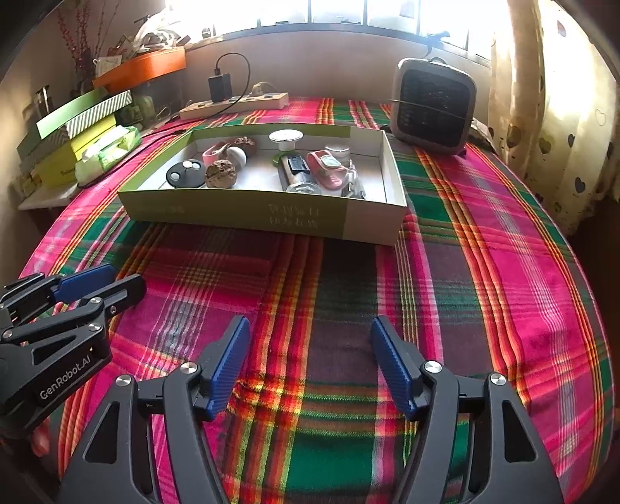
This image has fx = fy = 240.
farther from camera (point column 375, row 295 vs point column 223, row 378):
point column 375, row 295
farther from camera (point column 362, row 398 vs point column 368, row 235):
point column 368, row 235
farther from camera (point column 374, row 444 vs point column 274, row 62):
point column 274, row 62
